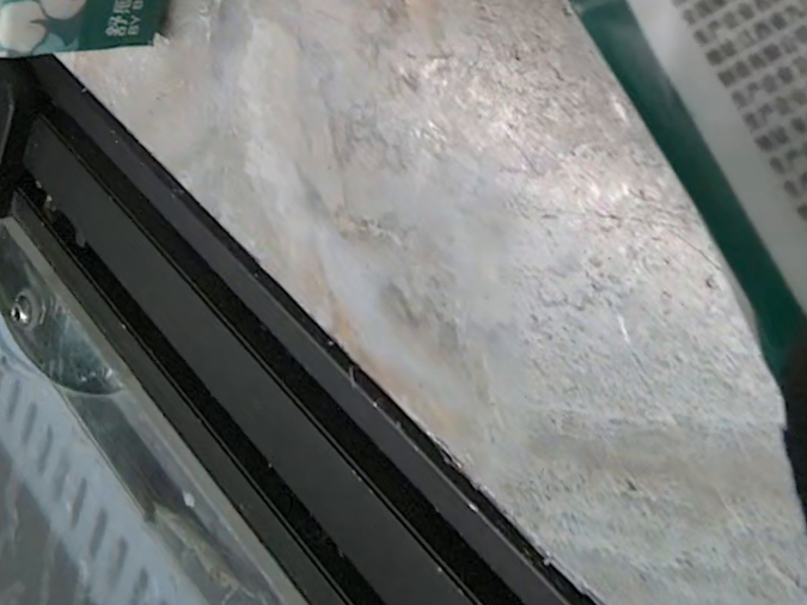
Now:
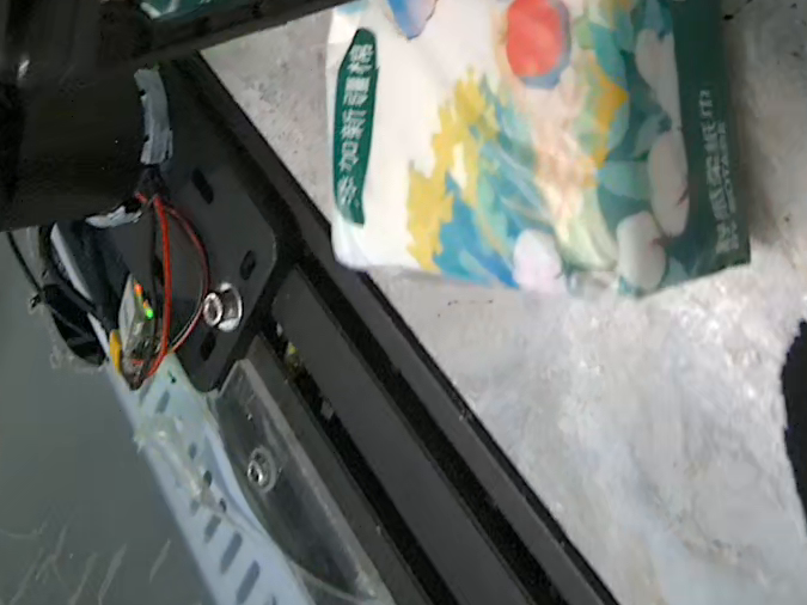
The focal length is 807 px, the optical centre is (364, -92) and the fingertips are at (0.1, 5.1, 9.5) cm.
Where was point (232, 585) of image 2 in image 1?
[18, 429]
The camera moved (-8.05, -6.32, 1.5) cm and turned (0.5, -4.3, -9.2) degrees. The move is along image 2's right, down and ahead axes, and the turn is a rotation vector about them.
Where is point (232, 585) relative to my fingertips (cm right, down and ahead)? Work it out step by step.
In image 1: (18, 429)
Lens distortion: small
With the camera's turn undone = (18, 429) rotated by (-0.5, 4.3, 9.2) degrees = (10, 366)
Disparity in x = 10 - 232 = -222 px
Pixels from centre = 10 - 364 = -354 px
Depth = (focal length × move right - pixels from centre × move ahead) / disparity = (807 × (-8.05) - (-354) × 1.5) / (-222) = (-6496.35 - (-531)) / (-222) = -5965.35 / (-222) = 26.9 cm
Right of the camera ≈ -4.5 cm
Down from the camera ≈ 21.1 cm
Offset = (right, down, depth) - fingertips = (-4.5, 21.1, 26.9) - (0.1, 5.1, 9.5) = (-4.6, 16.0, 17.4) cm
Would the fingertips close on that exact spot? no
